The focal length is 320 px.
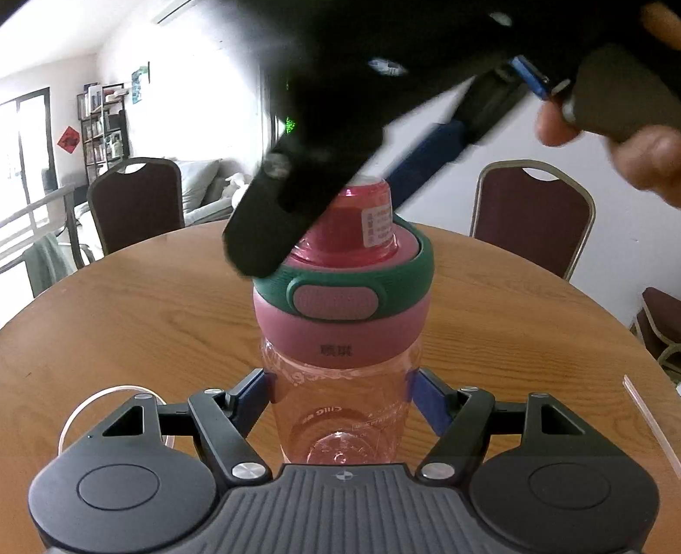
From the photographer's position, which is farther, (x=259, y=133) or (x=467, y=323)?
(x=259, y=133)

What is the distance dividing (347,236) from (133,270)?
1.681 feet

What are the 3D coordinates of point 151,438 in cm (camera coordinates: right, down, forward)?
(-4.8, 3.9, 6.4)

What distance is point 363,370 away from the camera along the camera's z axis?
110 mm

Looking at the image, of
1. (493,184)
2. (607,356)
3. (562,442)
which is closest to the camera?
(562,442)

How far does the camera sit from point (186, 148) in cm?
258.7

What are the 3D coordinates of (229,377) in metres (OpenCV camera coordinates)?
(-0.101, 0.089, 0.272)

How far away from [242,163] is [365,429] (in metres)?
2.419

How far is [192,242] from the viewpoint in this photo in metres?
0.564

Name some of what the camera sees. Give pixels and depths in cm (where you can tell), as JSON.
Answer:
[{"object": "thin clear strip", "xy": [652, 424]}, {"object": "round wooden table", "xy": [123, 306], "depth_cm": 37.3}, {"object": "clear pink bottle", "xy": [340, 414]}, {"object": "pink cap", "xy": [340, 298], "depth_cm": 9.7}]

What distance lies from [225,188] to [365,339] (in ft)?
7.860

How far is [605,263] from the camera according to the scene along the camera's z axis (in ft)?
3.741

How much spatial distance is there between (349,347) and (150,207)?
130.1cm

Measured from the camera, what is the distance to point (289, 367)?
0.115 m

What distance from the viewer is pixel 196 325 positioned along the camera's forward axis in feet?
1.119

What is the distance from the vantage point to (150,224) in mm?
1133

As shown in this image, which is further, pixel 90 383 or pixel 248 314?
pixel 248 314

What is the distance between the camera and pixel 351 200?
9.3cm
